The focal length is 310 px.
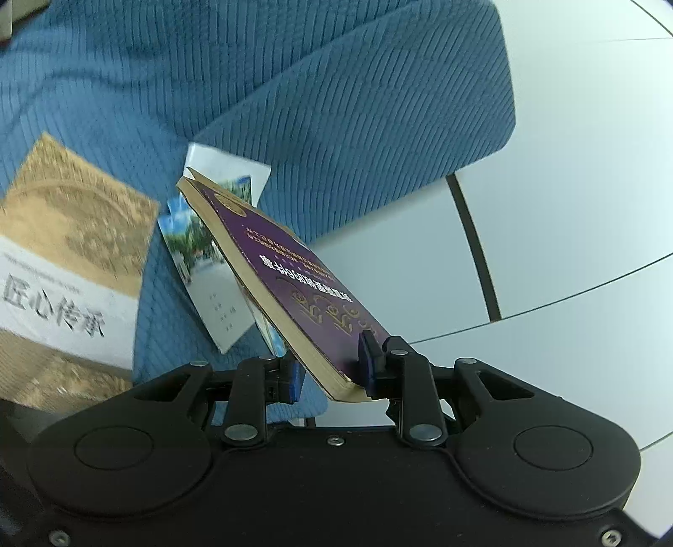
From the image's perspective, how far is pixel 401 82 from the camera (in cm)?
39.5

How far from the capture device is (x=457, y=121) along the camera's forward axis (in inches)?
18.91

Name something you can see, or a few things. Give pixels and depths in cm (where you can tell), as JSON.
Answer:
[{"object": "blue sofa", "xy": [337, 105], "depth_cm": 41.5}, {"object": "purple book", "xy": [290, 286]}]

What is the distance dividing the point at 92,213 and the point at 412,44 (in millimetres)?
452

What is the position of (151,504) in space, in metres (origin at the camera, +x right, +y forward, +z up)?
(-0.031, 0.035, -0.040)

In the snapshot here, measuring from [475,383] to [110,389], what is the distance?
318 millimetres

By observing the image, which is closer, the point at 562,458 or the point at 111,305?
the point at 562,458

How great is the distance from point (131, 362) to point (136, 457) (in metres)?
0.29

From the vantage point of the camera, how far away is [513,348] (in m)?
0.54

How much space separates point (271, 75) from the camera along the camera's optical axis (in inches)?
14.44

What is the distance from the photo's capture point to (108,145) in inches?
12.21

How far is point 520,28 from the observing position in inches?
21.82

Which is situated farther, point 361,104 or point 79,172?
point 361,104

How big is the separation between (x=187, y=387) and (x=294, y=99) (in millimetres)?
414

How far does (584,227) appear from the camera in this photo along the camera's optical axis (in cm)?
51.6

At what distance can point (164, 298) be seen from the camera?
1.138 feet

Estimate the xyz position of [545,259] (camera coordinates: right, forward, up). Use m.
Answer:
(0.438, 0.551, 0.015)
